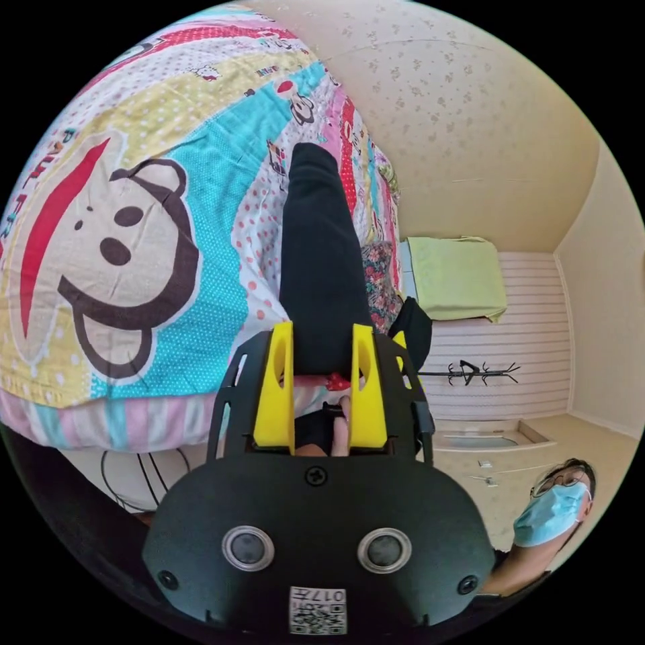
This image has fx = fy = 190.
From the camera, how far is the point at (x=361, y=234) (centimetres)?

About 55.3 centimetres from the camera.

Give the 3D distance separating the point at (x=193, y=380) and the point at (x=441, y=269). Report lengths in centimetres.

My estimate is 229.8 centimetres.

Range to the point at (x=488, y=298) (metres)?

Approximately 1.619 metres.

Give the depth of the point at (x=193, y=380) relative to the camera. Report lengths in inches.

It's about 5.2 inches away.

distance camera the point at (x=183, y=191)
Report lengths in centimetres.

Somewhere near 12.3 centimetres.

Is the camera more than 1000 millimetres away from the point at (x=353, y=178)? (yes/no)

No.

